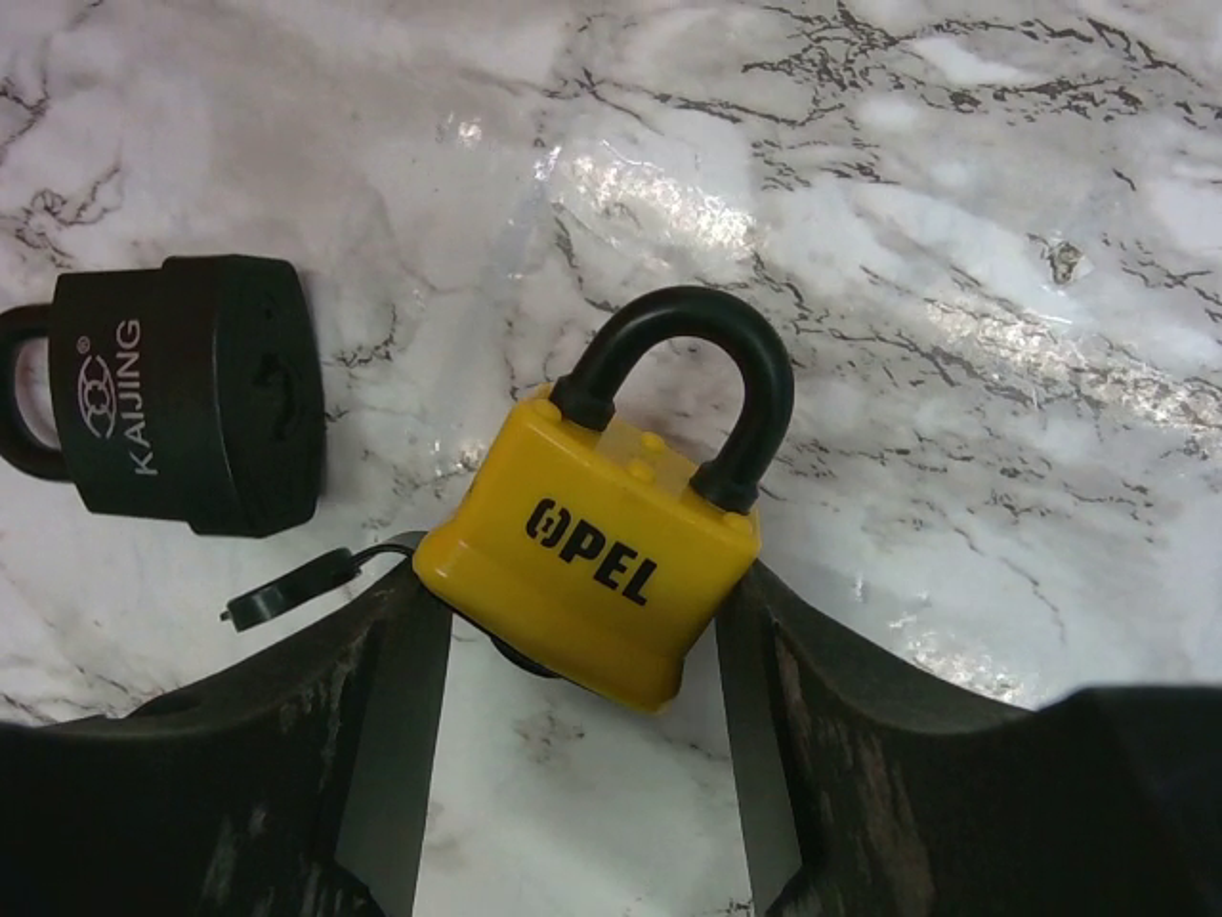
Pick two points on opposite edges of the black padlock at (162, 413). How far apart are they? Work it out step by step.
True size ≈ 5.1 cm
Opposite edges: (162, 268), (162, 518)
Size in pixels = 518 − 268 = 250 px
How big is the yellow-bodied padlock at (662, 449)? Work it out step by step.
True size ≈ 6.3 cm
Opposite edges: (524, 654), (757, 311)
Size in pixels = √((757 − 524)² + (654 − 311)²) = 415 px
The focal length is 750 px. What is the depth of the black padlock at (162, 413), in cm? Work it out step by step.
Depth = focal length × true size ÷ size in pixels = 750 × 5.1 ÷ 250 = 15.3 cm
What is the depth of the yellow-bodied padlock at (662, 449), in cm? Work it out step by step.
Depth = focal length × true size ÷ size in pixels = 750 × 6.3 ÷ 415 = 11.4 cm
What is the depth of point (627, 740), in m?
0.165
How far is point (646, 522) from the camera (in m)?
0.110
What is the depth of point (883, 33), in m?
0.131
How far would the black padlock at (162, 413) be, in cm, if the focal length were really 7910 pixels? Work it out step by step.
Depth = focal length × true size ÷ size in pixels = 7910 × 5.1 ÷ 250 = 161.4 cm
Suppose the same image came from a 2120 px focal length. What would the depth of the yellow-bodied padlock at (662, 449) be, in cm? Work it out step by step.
Depth = focal length × true size ÷ size in pixels = 2120 × 6.3 ÷ 415 = 32.2 cm
